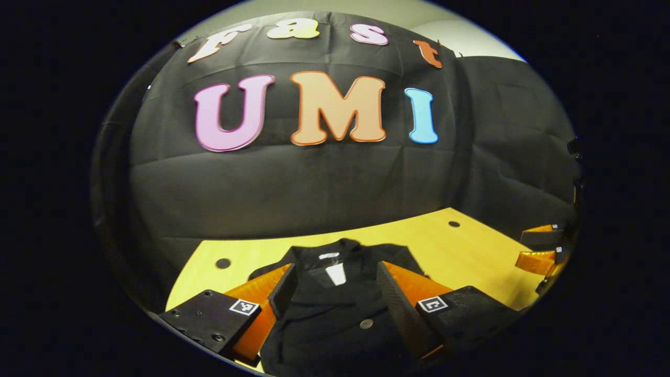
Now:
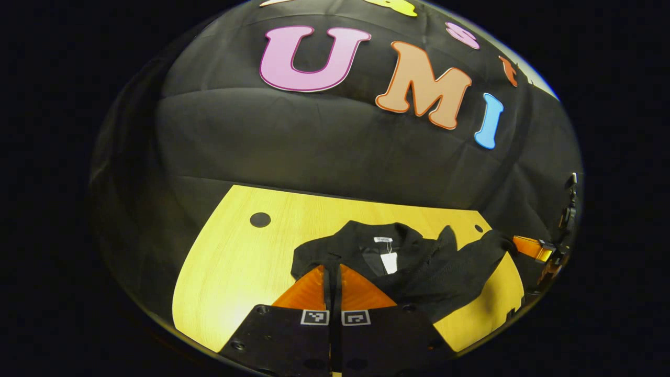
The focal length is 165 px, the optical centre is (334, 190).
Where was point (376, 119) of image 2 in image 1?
[301, 157]
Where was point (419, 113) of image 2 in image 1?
[339, 137]
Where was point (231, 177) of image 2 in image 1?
[200, 234]
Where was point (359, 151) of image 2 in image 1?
[296, 190]
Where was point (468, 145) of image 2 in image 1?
[407, 148]
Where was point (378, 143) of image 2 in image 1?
[311, 177]
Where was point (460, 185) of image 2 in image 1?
[418, 189]
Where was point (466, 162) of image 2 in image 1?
[414, 165]
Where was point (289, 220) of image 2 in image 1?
[246, 260]
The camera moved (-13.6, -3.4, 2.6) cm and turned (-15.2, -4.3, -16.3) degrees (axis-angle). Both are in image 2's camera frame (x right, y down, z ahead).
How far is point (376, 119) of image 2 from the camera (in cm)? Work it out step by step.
In image 1: (301, 157)
Lens distortion: too large to triangulate
Depth ≈ 43.6 cm
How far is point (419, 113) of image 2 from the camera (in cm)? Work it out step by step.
In image 1: (339, 137)
Lens distortion: too large to triangulate
Depth ≈ 41.5 cm
